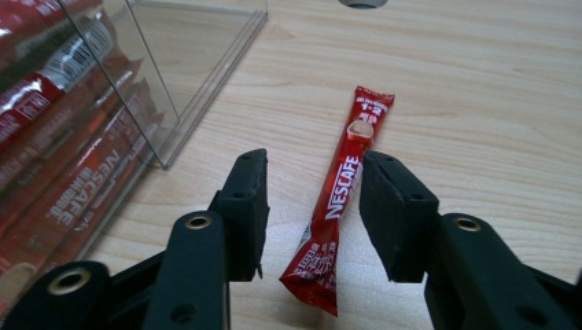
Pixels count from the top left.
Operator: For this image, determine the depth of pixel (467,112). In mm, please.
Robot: 198 mm
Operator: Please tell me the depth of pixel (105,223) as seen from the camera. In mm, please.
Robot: 149 mm
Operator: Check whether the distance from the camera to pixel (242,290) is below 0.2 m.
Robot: yes
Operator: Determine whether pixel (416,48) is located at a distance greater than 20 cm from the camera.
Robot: yes
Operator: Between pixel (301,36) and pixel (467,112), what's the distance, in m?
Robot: 0.147 m
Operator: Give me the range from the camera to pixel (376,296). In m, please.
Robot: 0.131 m
